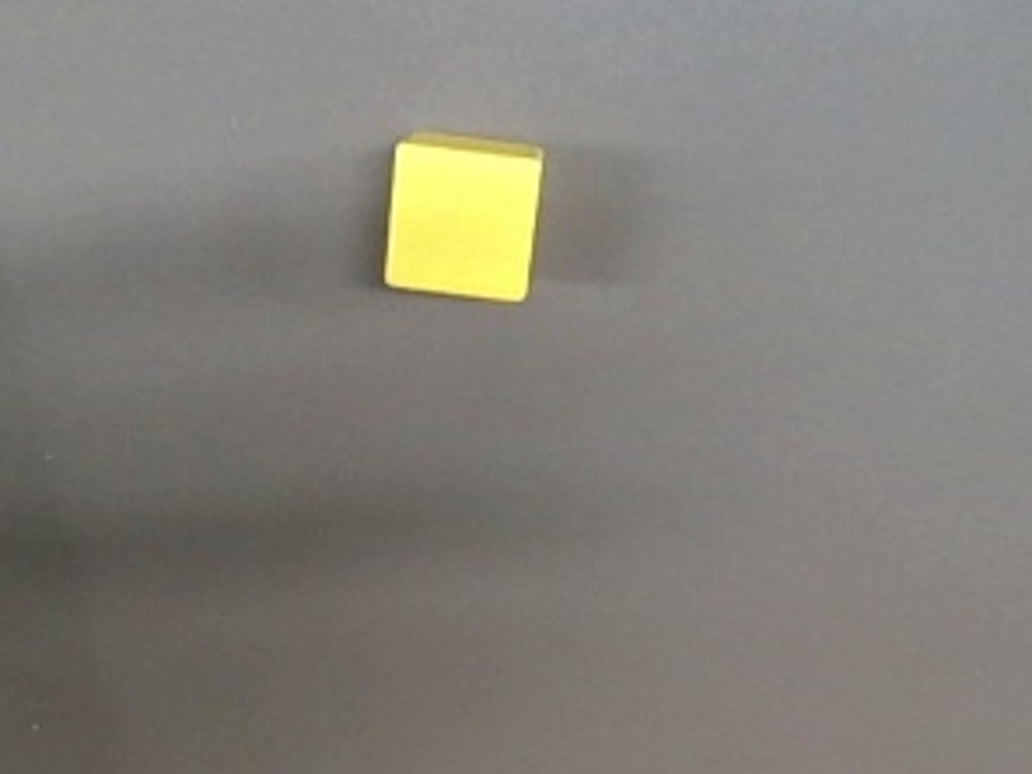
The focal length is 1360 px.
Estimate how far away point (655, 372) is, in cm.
52.8
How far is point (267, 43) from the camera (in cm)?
48.9
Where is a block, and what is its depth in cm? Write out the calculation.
Position in the image: (463, 208)
Edge pixels: (454, 296), (471, 139)
Span in the image = √((471 - 454)² + (296 - 139)²) = 158 px
Physical span ≈ 5.4 cm
Distance = focal length · physical span / span in the image = 1360 · 5.4 / 158 = 46.5 cm
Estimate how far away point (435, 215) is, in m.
0.47
